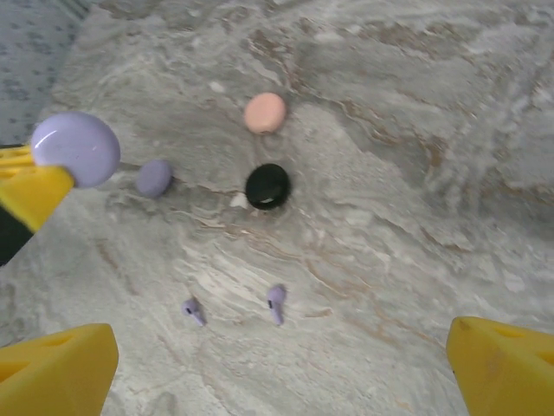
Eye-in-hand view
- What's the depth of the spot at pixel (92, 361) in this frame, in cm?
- 8.3 cm
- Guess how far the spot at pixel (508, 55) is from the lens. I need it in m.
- 0.296 m
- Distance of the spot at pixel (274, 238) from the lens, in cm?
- 33.8 cm
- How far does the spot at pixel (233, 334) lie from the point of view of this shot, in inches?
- 12.7 in
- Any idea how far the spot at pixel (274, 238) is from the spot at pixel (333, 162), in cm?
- 9.6 cm
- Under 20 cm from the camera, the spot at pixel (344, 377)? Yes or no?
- no
